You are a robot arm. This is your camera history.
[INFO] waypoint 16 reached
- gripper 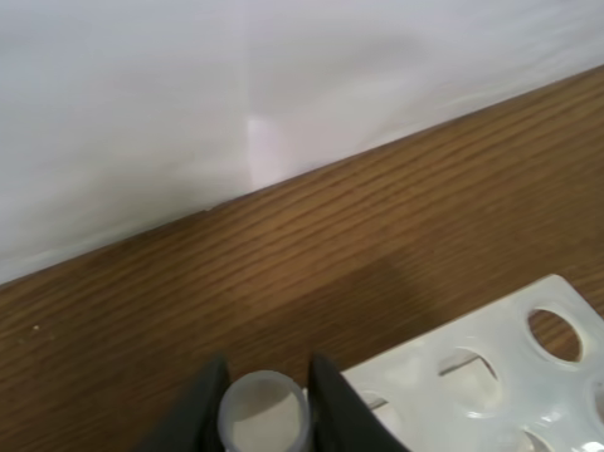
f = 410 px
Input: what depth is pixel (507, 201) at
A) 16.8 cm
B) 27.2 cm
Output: B
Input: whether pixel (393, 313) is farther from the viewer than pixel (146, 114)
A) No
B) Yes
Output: B
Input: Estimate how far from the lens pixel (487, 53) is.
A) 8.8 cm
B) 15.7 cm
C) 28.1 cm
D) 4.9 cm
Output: C
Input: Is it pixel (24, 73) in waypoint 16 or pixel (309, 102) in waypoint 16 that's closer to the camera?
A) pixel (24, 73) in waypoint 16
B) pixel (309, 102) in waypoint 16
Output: A
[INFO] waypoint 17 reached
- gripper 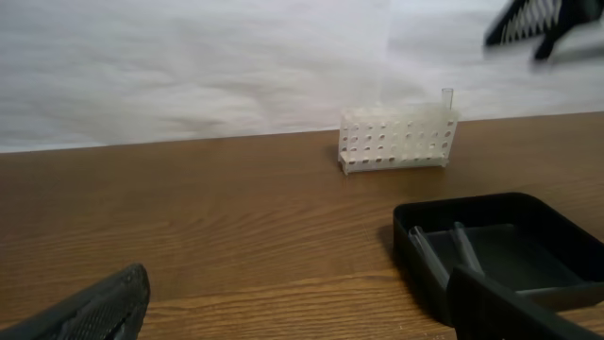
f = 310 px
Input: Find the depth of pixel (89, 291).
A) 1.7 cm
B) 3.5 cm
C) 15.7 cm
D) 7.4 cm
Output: D
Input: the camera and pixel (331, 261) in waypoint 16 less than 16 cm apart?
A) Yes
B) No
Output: B
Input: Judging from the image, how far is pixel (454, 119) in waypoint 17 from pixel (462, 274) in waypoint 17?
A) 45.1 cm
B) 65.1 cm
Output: A
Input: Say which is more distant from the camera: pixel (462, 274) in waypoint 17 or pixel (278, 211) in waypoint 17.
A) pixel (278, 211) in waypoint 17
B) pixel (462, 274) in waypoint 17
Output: A
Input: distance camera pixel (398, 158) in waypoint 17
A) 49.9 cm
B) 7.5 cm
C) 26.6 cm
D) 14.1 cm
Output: A
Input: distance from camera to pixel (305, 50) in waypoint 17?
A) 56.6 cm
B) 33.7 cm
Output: A
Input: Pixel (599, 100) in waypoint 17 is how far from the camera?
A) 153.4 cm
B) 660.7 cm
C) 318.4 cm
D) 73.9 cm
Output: D
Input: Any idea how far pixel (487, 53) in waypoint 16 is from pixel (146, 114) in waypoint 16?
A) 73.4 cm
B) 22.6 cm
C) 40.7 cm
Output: B
